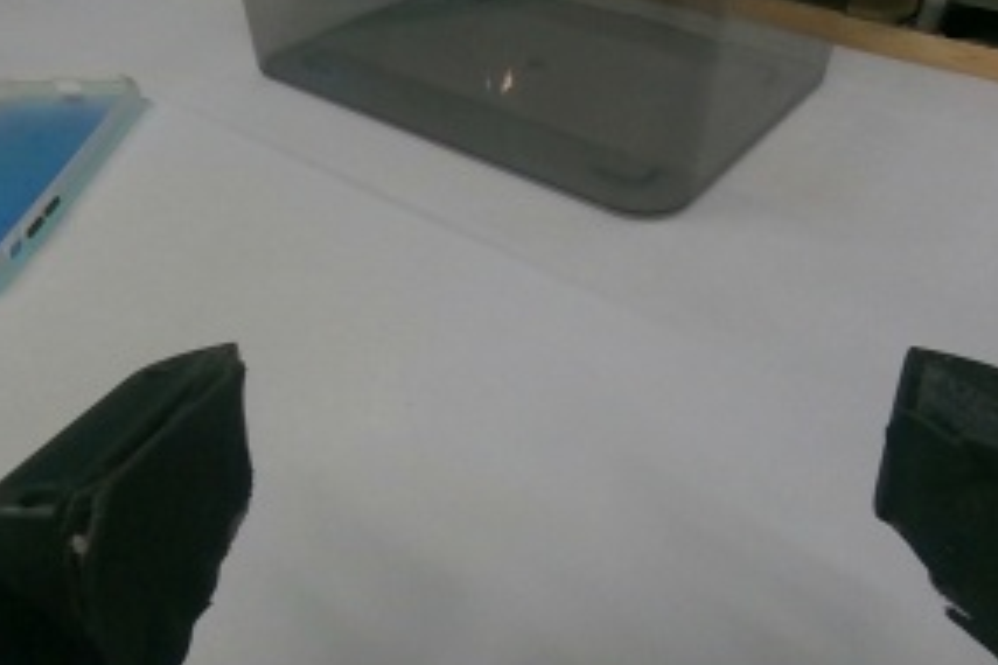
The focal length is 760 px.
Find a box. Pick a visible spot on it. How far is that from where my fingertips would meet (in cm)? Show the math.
Where the fingertips would meet: pixel (545, 389), depth: about 11.2 cm
Box: pixel (544, 43), depth: about 24.6 cm
Ahead = object depth - fingertip depth = 24.6 - 11.2 = 13.4 cm
Right of the fingertips: about 1.0 cm
Down from the fingertips: about -10.4 cm
Distance = sqrt(ahead^2 + right^2 + down^2) = sqrt(13.4^2 + 1.0^2 + (-10.4)^2) = 17.0 cm
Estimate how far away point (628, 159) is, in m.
0.252
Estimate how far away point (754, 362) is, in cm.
21.5
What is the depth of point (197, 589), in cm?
7.9
